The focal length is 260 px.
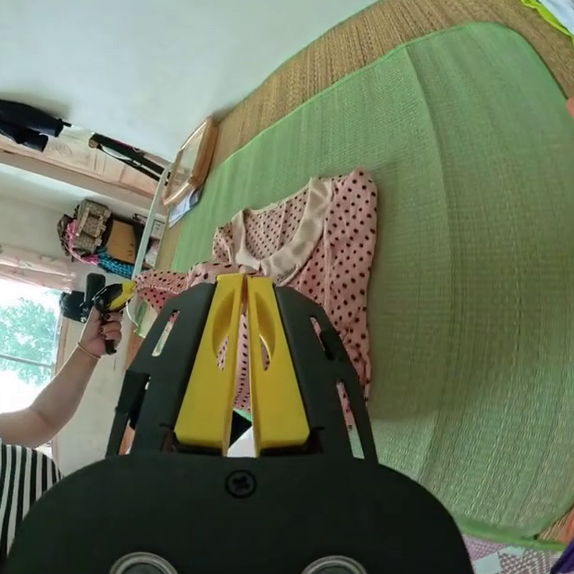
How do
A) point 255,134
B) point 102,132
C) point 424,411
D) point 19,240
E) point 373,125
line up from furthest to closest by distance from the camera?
1. point 19,240
2. point 102,132
3. point 255,134
4. point 373,125
5. point 424,411

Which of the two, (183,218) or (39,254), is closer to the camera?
(183,218)

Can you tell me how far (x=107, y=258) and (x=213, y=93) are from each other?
2.291 m

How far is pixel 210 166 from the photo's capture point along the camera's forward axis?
983 mm

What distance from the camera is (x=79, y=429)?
261.4 centimetres

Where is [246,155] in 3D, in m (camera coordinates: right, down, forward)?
(-0.118, -0.423, 0.764)

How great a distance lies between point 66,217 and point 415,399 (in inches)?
127.21

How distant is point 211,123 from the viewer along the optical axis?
0.982 m

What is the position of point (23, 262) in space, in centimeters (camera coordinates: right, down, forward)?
(-314.6, -30.1, 206.9)

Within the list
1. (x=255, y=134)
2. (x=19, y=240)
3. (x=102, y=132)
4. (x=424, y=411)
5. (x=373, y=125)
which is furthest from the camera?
(x=19, y=240)

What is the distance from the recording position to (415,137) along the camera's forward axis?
1.176 ft

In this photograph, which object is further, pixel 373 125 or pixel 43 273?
pixel 43 273

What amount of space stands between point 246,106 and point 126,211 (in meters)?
2.177

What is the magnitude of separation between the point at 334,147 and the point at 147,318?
1.037 meters

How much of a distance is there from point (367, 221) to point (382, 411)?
0.853 feet

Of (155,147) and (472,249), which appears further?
(155,147)

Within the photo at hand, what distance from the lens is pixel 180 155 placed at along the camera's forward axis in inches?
47.41

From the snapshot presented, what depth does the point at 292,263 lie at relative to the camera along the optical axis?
465mm

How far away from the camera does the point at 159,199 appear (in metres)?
1.258

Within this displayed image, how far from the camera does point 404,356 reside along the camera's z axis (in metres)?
0.313

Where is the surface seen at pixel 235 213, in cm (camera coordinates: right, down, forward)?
(-14.7, -21.6, 73.3)

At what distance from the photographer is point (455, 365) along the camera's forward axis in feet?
0.863

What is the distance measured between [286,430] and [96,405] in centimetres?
417.4
